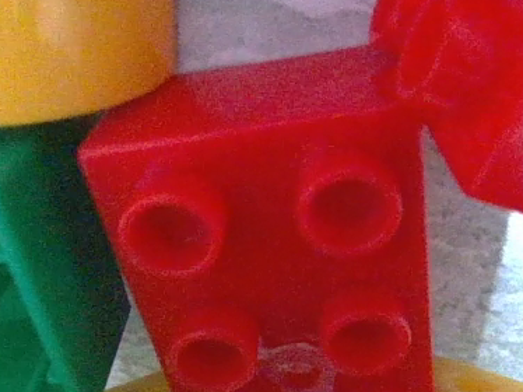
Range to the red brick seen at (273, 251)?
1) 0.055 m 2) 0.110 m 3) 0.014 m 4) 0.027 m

1

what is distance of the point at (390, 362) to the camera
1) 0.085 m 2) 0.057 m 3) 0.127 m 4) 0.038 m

2

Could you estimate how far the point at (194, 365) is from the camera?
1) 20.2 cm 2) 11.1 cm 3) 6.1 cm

3

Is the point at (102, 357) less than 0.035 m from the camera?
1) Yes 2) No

2

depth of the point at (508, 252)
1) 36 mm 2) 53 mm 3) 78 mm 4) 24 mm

3

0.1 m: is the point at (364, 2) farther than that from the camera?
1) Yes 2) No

2

